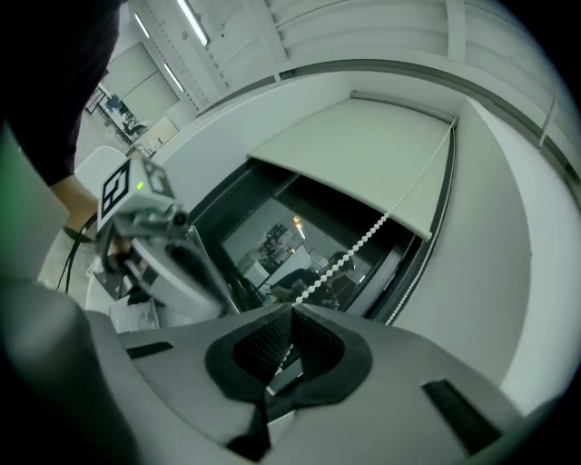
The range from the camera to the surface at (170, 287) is 8cm.
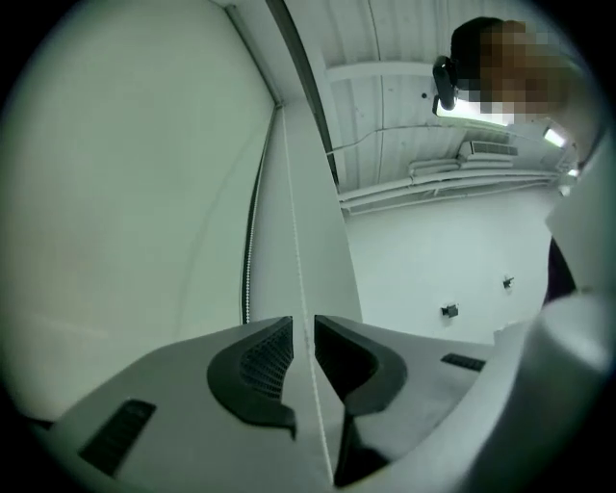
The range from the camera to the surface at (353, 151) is 139cm.
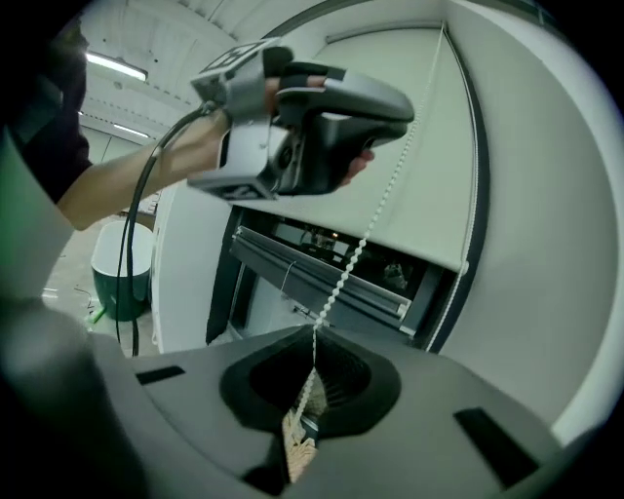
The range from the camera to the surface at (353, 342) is 6cm.
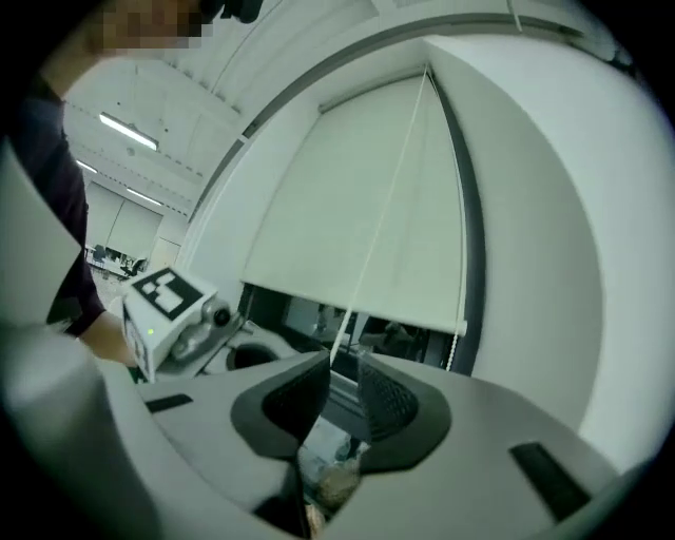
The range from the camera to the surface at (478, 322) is 21cm.
